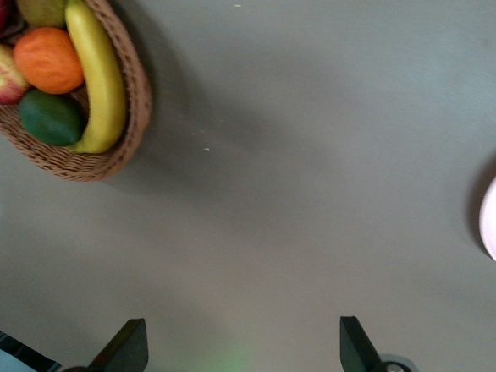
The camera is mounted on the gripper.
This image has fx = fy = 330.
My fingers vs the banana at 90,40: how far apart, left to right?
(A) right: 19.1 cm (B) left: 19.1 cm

B

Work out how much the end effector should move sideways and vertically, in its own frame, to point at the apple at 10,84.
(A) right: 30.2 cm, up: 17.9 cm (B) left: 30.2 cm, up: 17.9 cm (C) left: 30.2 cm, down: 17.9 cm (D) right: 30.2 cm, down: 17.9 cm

B

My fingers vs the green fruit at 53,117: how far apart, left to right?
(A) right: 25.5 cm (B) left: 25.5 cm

B

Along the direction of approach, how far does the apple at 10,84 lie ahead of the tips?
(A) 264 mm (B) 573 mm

A

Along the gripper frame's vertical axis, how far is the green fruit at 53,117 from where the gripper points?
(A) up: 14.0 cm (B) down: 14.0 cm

A

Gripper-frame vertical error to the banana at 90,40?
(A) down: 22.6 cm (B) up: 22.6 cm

B

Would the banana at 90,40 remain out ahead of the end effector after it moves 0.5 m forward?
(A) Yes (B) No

B

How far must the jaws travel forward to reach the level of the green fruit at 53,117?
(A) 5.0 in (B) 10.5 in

B

